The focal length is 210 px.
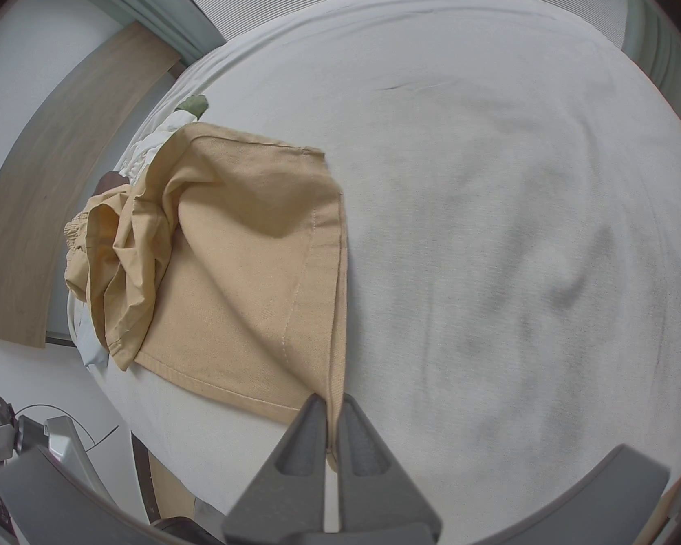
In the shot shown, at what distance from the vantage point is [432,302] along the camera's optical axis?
0.378 feet

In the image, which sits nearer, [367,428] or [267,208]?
[367,428]

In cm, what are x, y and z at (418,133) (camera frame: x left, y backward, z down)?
(-6.5, -15.2, -11.5)

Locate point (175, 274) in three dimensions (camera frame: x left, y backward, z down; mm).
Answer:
(162, -173, 0)

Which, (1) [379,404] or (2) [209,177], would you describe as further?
(2) [209,177]

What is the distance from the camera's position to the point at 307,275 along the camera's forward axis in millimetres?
125

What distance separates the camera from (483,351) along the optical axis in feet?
0.320

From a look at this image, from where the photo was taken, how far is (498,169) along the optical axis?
0.404ft

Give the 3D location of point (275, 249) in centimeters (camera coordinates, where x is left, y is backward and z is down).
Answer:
(4.4, -14.0, -1.6)

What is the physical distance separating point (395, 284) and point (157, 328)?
231 mm

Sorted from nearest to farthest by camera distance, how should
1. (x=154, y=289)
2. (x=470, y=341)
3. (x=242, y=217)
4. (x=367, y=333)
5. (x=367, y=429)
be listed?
(x=367, y=429) < (x=470, y=341) < (x=367, y=333) < (x=242, y=217) < (x=154, y=289)

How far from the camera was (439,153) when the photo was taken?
0.142 metres

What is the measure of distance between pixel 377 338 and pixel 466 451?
0.087 m

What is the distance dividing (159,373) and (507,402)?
0.935ft

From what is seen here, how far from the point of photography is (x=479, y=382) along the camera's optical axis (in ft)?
0.311

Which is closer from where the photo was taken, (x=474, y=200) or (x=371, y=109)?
(x=474, y=200)

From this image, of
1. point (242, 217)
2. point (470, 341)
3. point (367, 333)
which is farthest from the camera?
point (242, 217)

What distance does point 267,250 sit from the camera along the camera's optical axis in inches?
5.48

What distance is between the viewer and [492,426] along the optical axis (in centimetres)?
8.5

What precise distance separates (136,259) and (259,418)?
18.8 centimetres

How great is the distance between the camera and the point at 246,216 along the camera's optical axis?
0.143 meters

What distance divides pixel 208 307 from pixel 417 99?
264 millimetres
